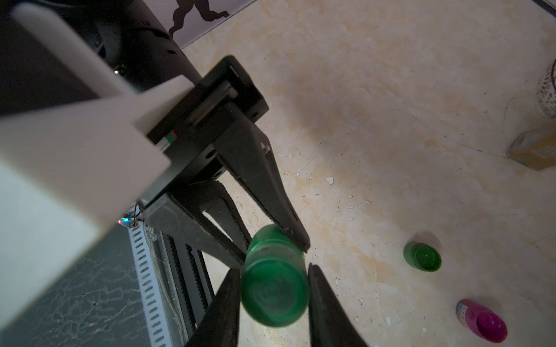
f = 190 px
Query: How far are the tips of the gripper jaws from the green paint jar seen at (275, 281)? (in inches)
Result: The straight-line distance between the gripper tips and the green paint jar seen at (275, 281) is 0.3 inches.
